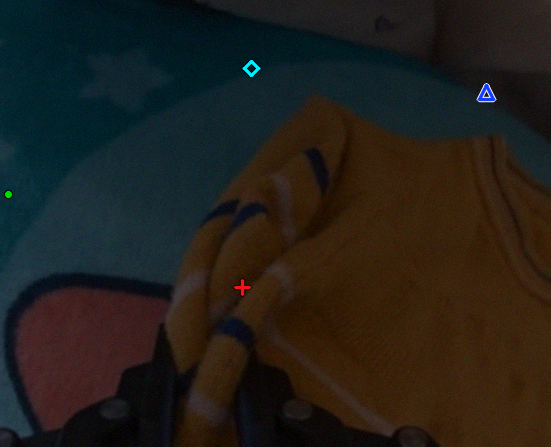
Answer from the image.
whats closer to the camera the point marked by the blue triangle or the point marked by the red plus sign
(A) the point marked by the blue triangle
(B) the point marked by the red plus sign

(B) the point marked by the red plus sign

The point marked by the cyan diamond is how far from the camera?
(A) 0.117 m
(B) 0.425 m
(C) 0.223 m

(C) 0.223 m

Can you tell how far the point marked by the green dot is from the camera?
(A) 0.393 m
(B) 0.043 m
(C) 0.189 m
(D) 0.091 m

(C) 0.189 m

